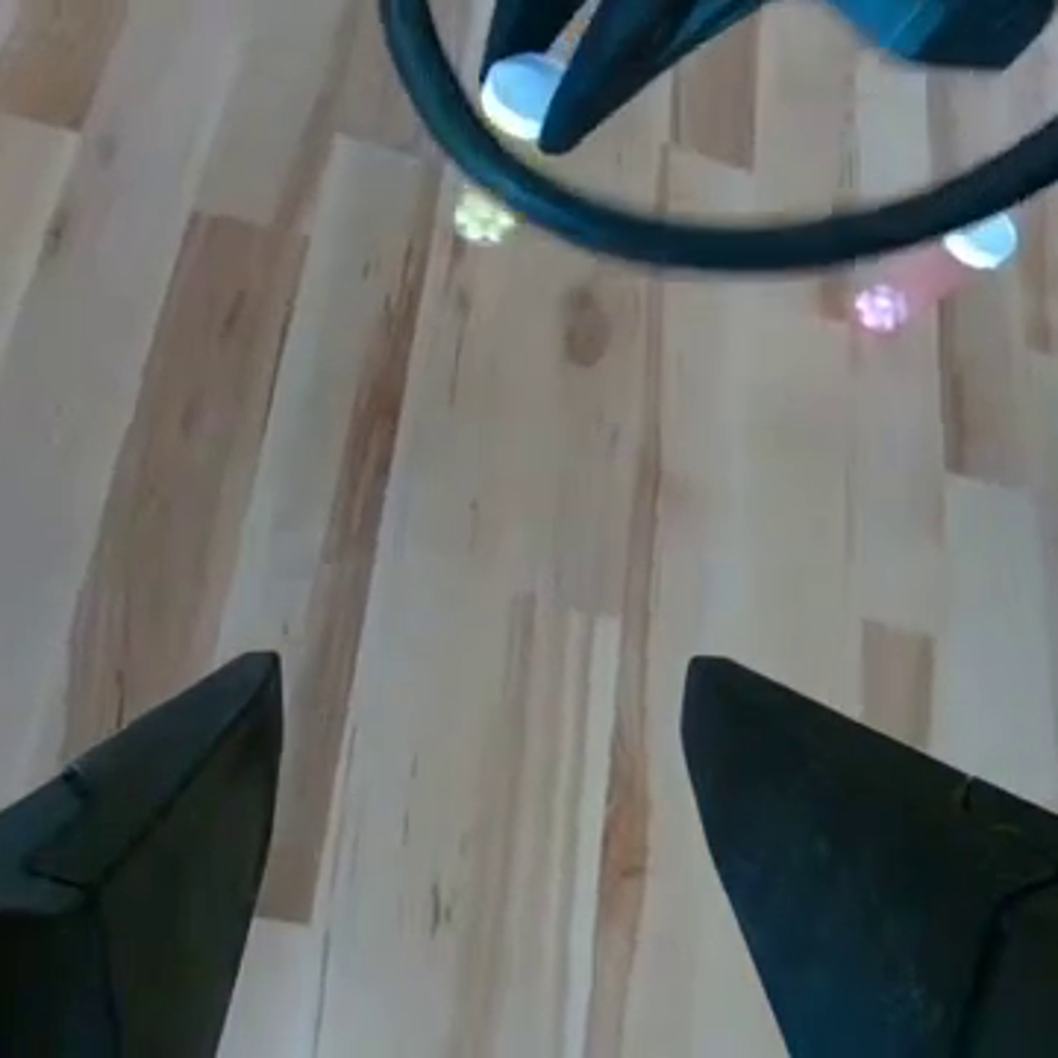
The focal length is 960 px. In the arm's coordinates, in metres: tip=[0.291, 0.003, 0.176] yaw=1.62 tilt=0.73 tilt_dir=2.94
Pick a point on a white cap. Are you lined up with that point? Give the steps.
White cap: pixel (985, 251)
Going straight down, the gripper lands at: (316, 815)
Gap right in the image ≈ 0.226 m
Gap up in the image ≈ 0.190 m
Image right, in the arm's axes = (cos(yaw), sin(yaw)) = (cos(1.62), sin(1.62)) = (-0.049, 0.999)
Image up, in the arm's axes = (-sin(yaw), cos(yaw)) = (-0.999, -0.049)
Move = gap right · image right + gap up · image up = 0.226 · (-0.049, 0.999) + 0.190 · (-0.999, -0.049) = (-0.201, 0.216) m
New position = tip + move = (0.291, 0.003) + (-0.201, 0.216) = (0.090, 0.219) m
Length of the move = √((-0.201)² + 0.216²) = 0.295 m
Lined up (within 0.02 m)? 0.295 ≥ 0.02, so no
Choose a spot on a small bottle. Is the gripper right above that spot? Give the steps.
Small bottle: pixel (927, 274)
Going straight down, the gripper lands at: (316, 815)
Gap right in the image ≈ 0.220 m
Gap up in the image ≈ 0.195 m
Image right, in the arm's axes = (cos(yaw), sin(yaw)) = (cos(1.62), sin(1.62)) = (-0.049, 0.999)
Image up, in the arm's axes = (-sin(yaw), cos(yaw)) = (-0.999, -0.049)
Move = gap right · image right + gap up · image up = 0.220 · (-0.049, 0.999) + 0.195 · (-0.999, -0.049) = (-0.206, 0.210) m
New position = tip + move = (0.291, 0.003) + (-0.206, 0.210) = (0.085, 0.213) m
Length of the move = √((-0.206)² + 0.210²) = 0.294 m
Lined up (within 0.02 m)? 0.294 ≥ 0.02, so no
